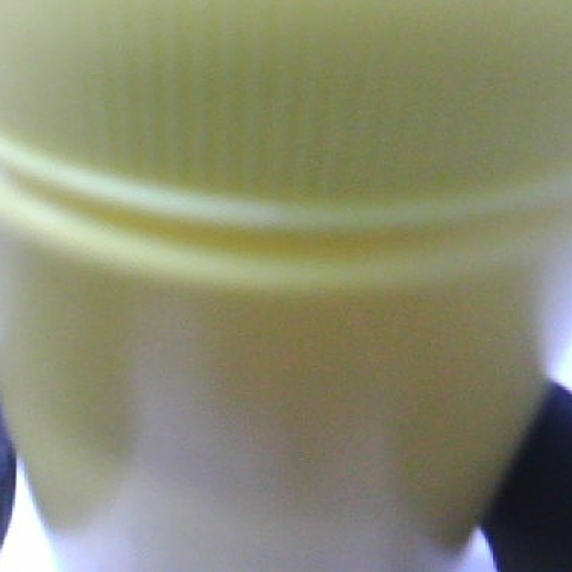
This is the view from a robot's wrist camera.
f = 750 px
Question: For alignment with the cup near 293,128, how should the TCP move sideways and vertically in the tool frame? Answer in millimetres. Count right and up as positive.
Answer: +7, +47

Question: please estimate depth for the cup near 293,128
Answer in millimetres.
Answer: 87

